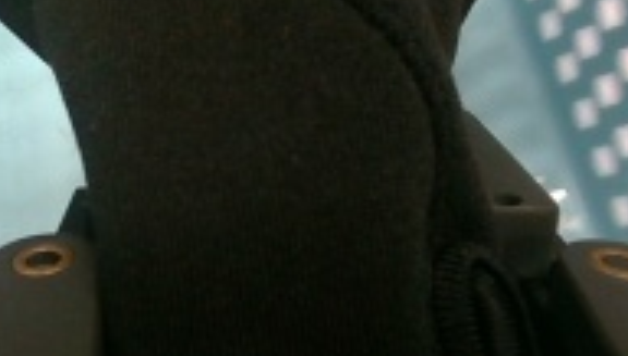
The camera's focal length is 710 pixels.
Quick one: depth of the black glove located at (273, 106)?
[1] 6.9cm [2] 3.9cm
1
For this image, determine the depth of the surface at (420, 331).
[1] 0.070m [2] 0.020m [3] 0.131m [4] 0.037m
1
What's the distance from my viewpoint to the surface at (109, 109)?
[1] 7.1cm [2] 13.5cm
1
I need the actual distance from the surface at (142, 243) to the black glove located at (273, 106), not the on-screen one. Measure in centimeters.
1.9cm.
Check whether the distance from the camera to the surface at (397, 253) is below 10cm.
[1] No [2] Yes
2
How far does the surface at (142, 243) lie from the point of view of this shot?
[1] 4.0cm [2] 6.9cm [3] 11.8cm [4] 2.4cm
2
